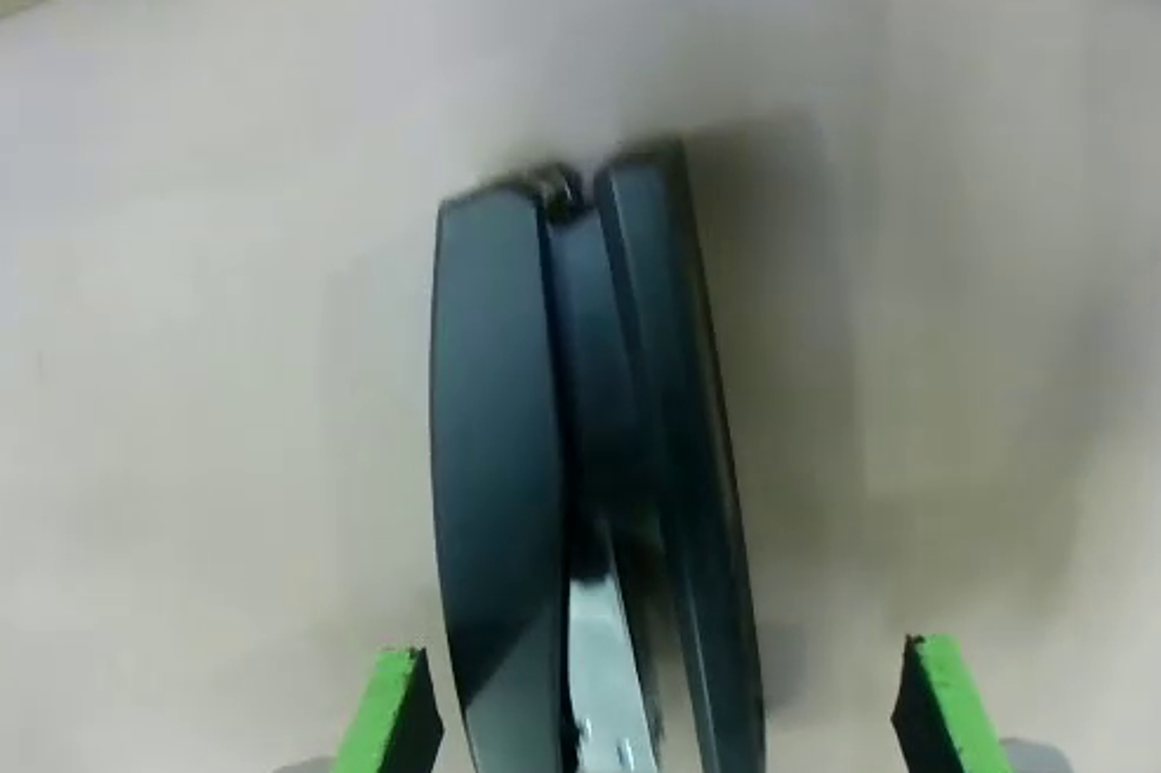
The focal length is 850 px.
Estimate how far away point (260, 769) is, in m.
0.196
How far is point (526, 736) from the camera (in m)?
0.144
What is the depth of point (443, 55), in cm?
13.0
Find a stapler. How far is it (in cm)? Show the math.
Position in the image: (578, 415)
Edge pixels: (437, 523), (736, 486)
Span in the image = sqrt((736 - 437)^2 + (523 - 486)^2) = 301 px
Physical span ≈ 4.6 cm
Distance from the camera = focal length * physical span / span in the image = 850 * 4.6 / 301 = 13.0 cm
